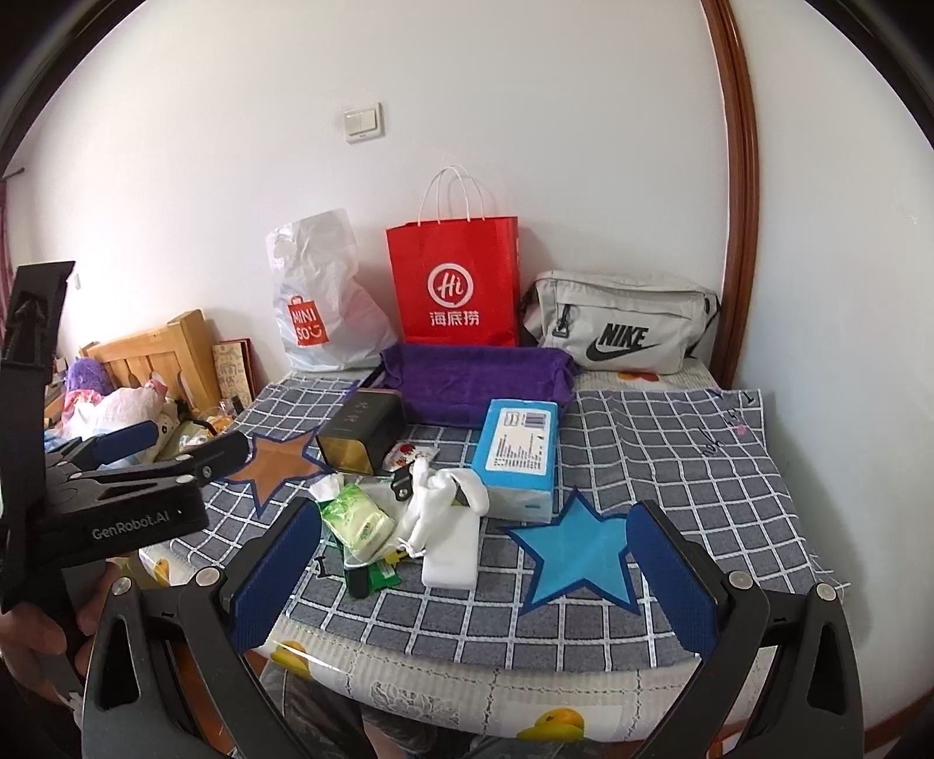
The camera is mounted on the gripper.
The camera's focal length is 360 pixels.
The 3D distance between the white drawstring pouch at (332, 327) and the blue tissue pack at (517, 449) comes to 43.6cm.
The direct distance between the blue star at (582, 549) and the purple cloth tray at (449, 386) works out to 37.7cm.
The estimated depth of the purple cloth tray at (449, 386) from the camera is 62.9cm.
